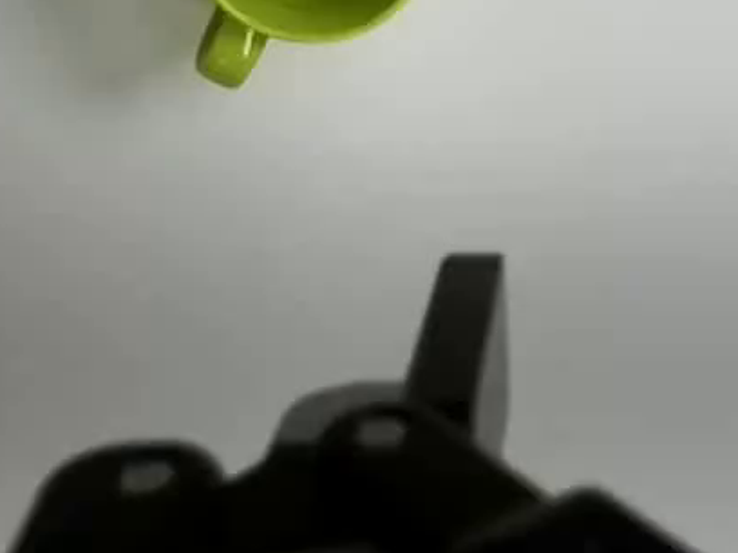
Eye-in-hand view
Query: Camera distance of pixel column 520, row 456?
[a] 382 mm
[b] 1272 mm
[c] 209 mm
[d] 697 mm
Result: d
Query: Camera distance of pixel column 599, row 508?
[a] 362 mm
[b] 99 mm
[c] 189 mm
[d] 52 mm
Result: b
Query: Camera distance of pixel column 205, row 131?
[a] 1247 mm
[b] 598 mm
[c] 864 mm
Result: b
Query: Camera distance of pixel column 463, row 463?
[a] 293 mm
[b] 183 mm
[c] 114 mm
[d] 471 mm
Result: c
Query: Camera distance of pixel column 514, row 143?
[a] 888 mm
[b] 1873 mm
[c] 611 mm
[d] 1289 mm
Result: c
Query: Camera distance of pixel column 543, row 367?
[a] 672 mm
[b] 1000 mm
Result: a
